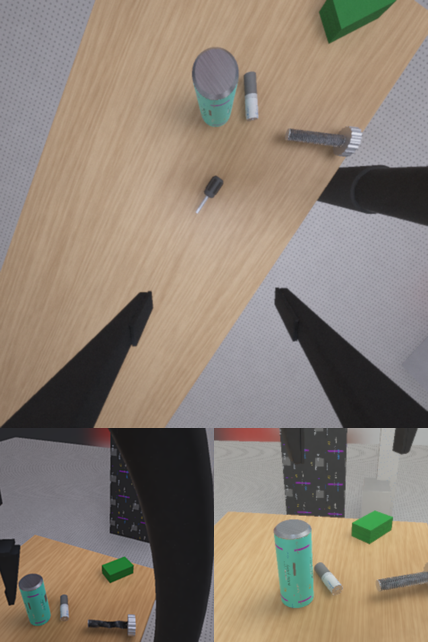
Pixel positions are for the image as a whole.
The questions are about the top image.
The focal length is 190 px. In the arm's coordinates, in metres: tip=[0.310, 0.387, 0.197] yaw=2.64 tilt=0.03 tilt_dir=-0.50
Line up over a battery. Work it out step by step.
Battery: pixel (250, 95)
Spot straight below the gripper: (215, 209)
Offset right in the picture: about 0.063 m
Offset up in the picture: about 0.194 m
Picture right, in the arm's axes = (cos(yaw), sin(yaw)) = (cos(2.64), sin(2.64)) = (-0.877, 0.481)
Picture up, in the arm's axes = (-sin(yaw), cos(yaw)) = (-0.481, -0.877)
Move = offset right * picture right + offset up * picture up = 0.063 * (-0.877, 0.481) + 0.194 * (-0.481, -0.877) = (-0.149, -0.140) m
Goal = tip + move = (0.310, 0.387) + (-0.149, -0.140) = (0.161, 0.247) m
Distance to move = sqrt((-0.149)^2 + (-0.140)^2) = 0.204 m
Already lined up (within 0.02 m)? 0.204 >= 0.02, so no
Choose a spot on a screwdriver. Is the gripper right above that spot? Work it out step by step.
Screwdriver: pixel (211, 190)
Spot straight below the gripper: (215, 209)
Offset right in the picture: about -0.007 m
Offset up in the picture: about 0.040 m
Picture right, in the arm's axes = (cos(yaw), sin(yaw)) = (cos(2.64), sin(2.64)) = (-0.877, 0.481)
Picture up, in the arm's axes = (-sin(yaw), cos(yaw)) = (-0.481, -0.877)
Move = offset right * picture right + offset up * picture up = -0.007 * (-0.877, 0.481) + 0.040 * (-0.481, -0.877) = (-0.013, -0.038) m
Goal = tip + move = (0.310, 0.387) + (-0.013, -0.038) = (0.297, 0.349) m
Distance to move = sqrt((-0.013)^2 + (-0.038)^2) = 0.040 m
Lined up (within 0.02 m)? 0.040 >= 0.02, so no
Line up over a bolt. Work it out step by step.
Bolt: pixel (341, 140)
Spot straight below the gripper: (215, 209)
Offset right in the picture: about 0.213 m
Offset up in the picture: about 0.118 m
Picture right, in the arm's axes = (cos(yaw), sin(yaw)) = (cos(2.64), sin(2.64)) = (-0.877, 0.481)
Picture up, in the arm's axes = (-sin(yaw), cos(yaw)) = (-0.481, -0.877)
Move = offset right * picture right + offset up * picture up = 0.213 * (-0.877, 0.481) + 0.118 * (-0.481, -0.877) = (-0.244, -0.001) m
Goal = tip + move = (0.310, 0.387) + (-0.244, -0.001) = (0.066, 0.386) m
Distance to move = sqrt((-0.244)^2 + (-0.001)^2) = 0.244 m
Already lined up (within 0.02 m)? 0.244 >= 0.02, so no
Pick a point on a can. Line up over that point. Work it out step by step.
Can: pixel (215, 84)
Spot straight below the gripper: (215, 209)
Offset right in the picture: about 0.005 m
Offset up in the picture: about 0.166 m
Picture right, in the arm's axes = (cos(yaw), sin(yaw)) = (cos(2.64), sin(2.64)) = (-0.877, 0.481)
Picture up, in the arm's axes = (-sin(yaw), cos(yaw)) = (-0.481, -0.877)
Move = offset right * picture right + offset up * picture up = 0.005 * (-0.877, 0.481) + 0.166 * (-0.481, -0.877) = (-0.084, -0.143) m
Goal = tip + move = (0.310, 0.387) + (-0.084, -0.143) = (0.226, 0.244) m
Distance to move = sqrt((-0.084)^2 + (-0.143)^2) = 0.166 m
Already lined up (within 0.02 m)? 0.166 >= 0.02, so no
